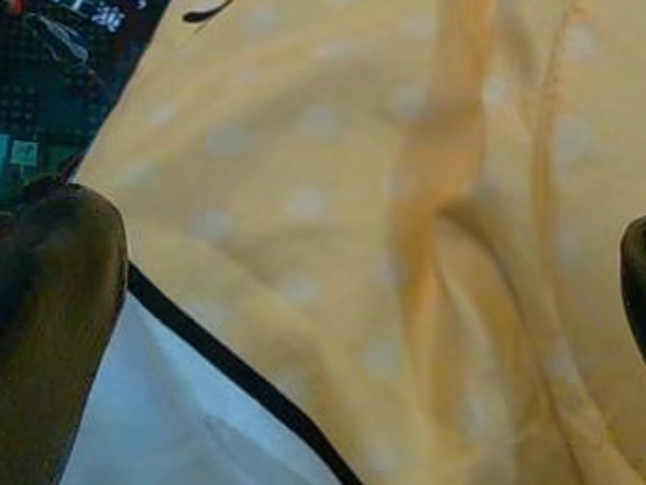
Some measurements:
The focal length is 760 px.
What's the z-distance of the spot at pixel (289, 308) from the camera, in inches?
The spot at pixel (289, 308) sits about 8.3 inches away.
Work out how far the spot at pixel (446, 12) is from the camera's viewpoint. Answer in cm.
Its depth is about 22.7 centimetres.
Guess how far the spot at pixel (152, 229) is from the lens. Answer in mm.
The depth is 220 millimetres.
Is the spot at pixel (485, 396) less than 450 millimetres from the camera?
Yep
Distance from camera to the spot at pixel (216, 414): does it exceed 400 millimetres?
Nope
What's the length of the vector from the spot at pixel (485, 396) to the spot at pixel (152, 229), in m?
Looks like 0.103 metres.
